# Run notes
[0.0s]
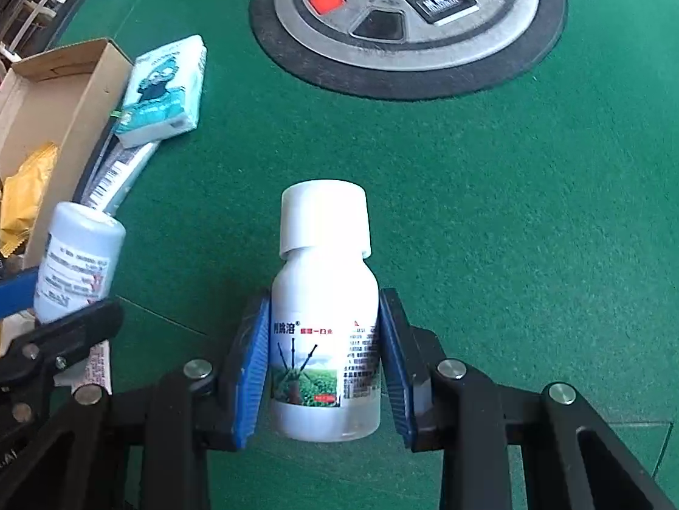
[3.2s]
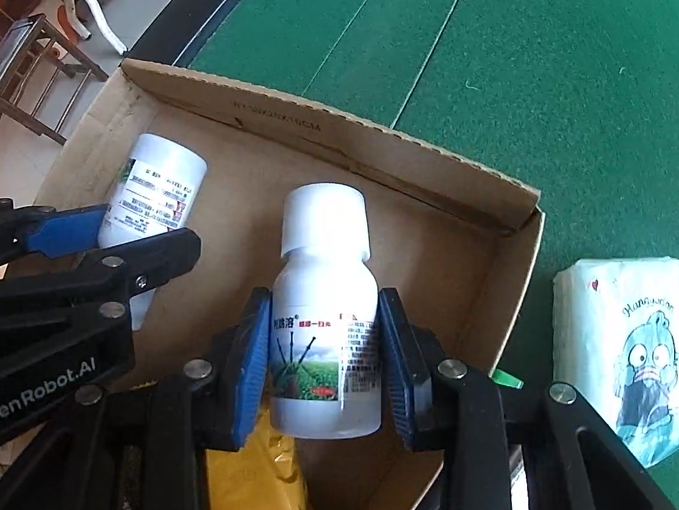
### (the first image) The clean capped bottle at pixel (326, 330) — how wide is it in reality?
roughly 0.031m

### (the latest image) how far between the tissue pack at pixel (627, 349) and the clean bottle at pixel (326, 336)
roughly 0.098m

